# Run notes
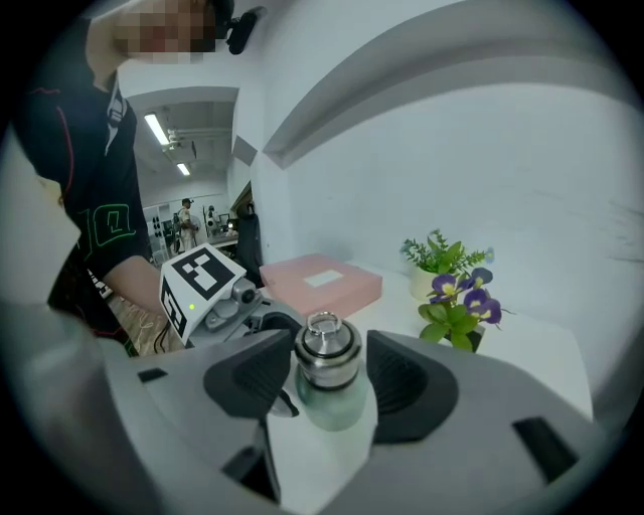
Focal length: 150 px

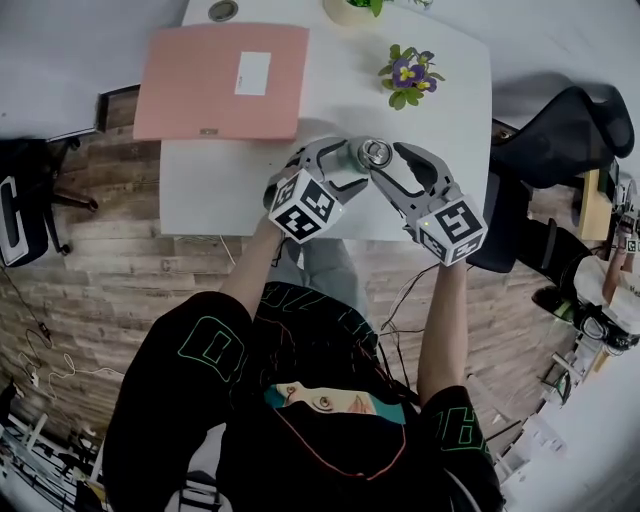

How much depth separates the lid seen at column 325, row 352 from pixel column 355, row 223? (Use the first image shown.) 0.542 metres
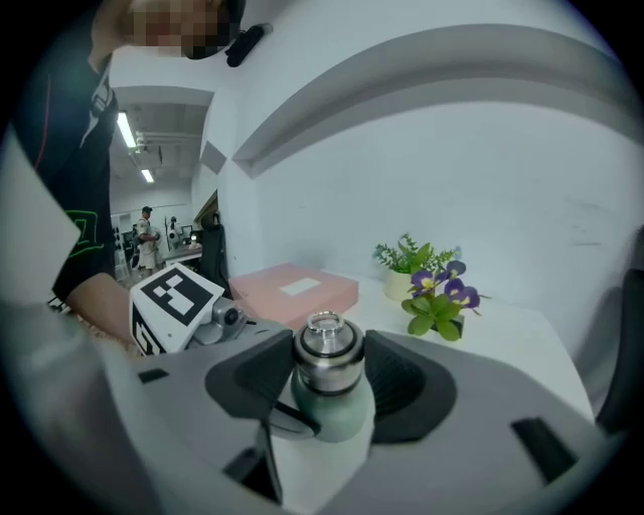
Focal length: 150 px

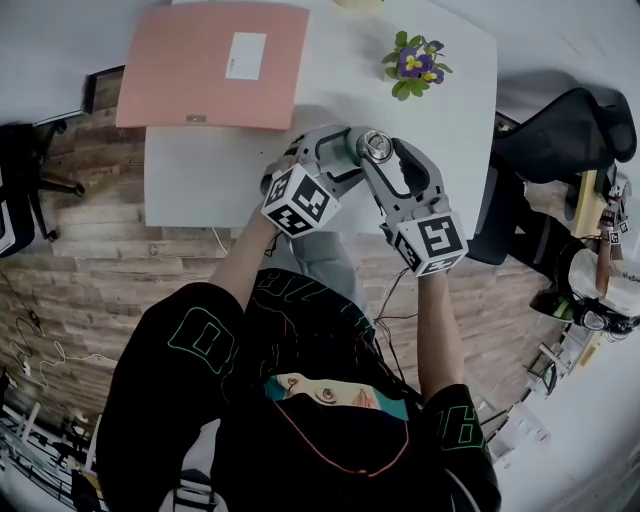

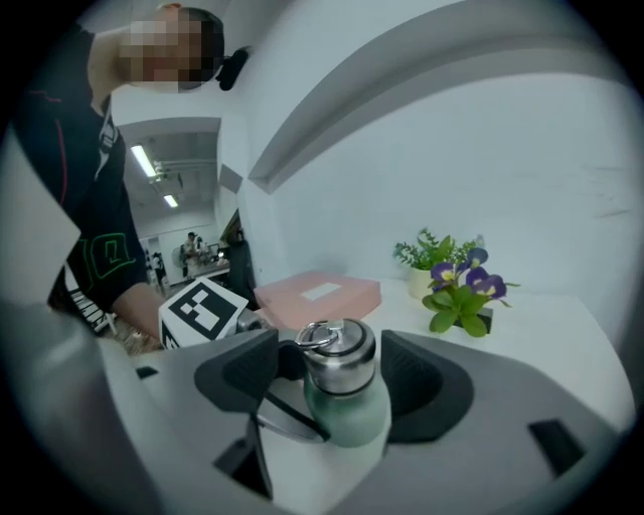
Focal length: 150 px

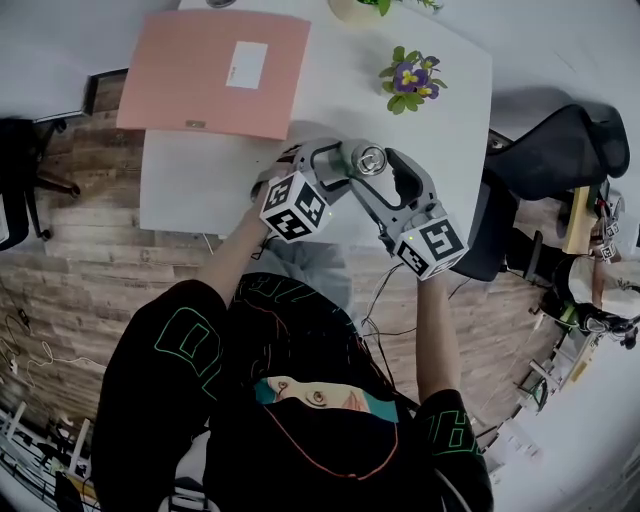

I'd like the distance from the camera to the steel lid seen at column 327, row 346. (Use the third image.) 0.092 metres
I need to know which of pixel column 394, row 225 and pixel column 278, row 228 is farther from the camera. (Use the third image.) pixel column 278, row 228
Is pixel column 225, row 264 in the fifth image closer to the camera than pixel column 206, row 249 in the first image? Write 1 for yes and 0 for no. 0
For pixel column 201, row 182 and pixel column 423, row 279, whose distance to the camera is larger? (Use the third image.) pixel column 201, row 182
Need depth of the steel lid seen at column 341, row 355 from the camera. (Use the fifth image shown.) 0.080 metres
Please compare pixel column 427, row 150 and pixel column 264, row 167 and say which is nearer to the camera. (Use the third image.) pixel column 427, row 150
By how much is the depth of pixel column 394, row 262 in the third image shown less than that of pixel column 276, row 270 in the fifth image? 0.782 metres
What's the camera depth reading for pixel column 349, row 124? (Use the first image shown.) 0.505 metres
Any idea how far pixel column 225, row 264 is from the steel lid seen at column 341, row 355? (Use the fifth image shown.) 2.409 metres
